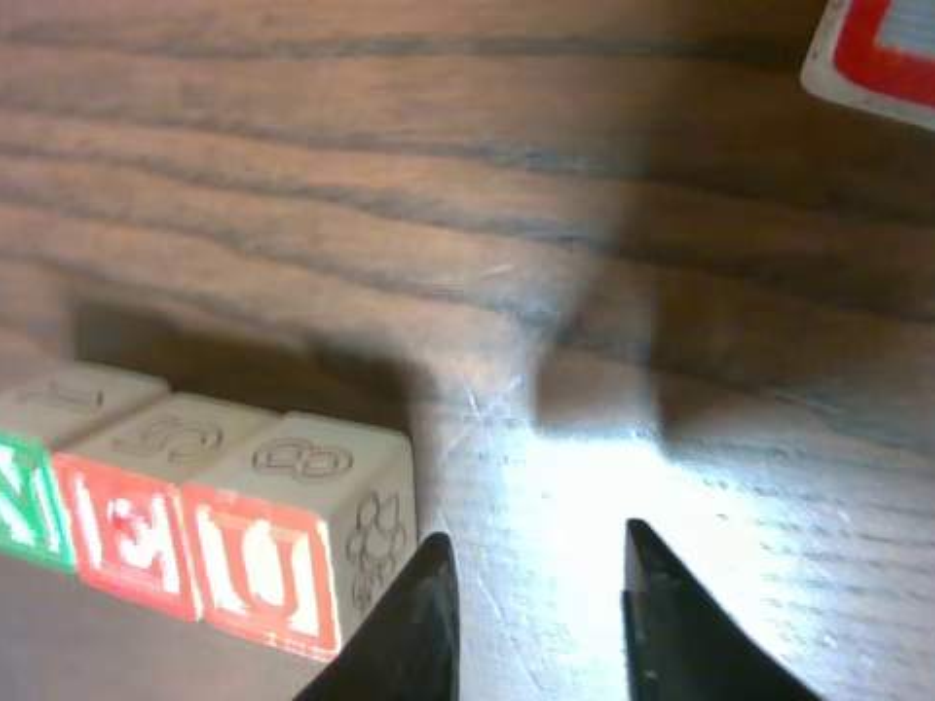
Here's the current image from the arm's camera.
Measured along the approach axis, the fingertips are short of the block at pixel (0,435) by 30 mm.
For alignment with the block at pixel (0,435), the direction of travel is left.
